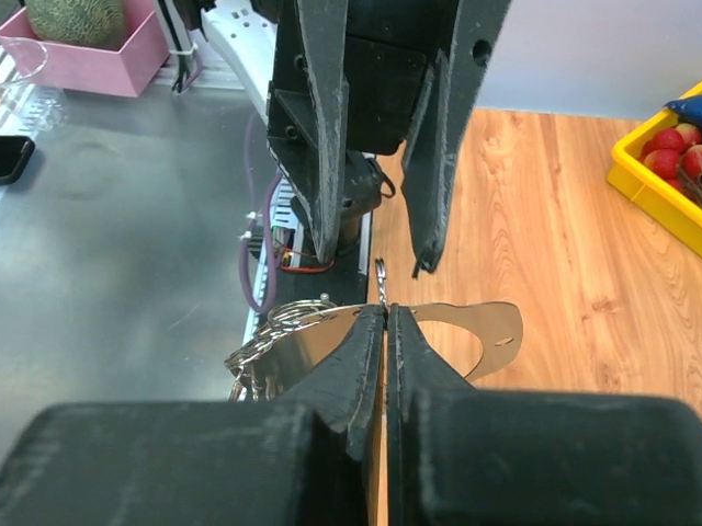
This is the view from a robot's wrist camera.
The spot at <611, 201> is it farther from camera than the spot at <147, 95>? no
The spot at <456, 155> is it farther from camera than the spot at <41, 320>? no
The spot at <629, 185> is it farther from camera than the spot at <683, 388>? yes
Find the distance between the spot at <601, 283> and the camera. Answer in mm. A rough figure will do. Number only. 555
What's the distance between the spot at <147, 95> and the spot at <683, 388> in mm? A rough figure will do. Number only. 800
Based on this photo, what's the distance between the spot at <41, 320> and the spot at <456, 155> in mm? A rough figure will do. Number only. 542
